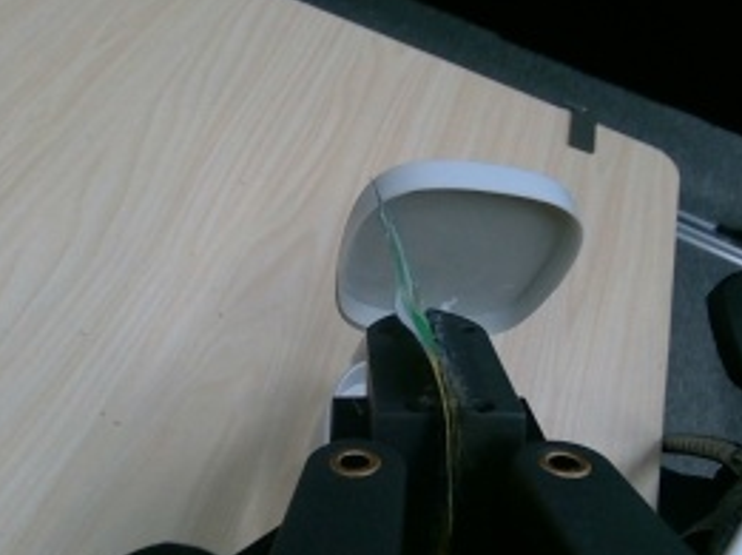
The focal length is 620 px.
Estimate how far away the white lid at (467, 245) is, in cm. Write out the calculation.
Real span ≈ 7.5 cm
Endpoints: (343, 243), (578, 248)
Apparent span = √((578 - 343)² + (248 - 243)²) = 235 px
Depth = focal length × real span / apparent span = 620 × 7.5 / 235 = 19.8 cm
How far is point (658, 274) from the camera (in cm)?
42.1
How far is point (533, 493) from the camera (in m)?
0.068
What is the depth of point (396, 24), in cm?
143.8
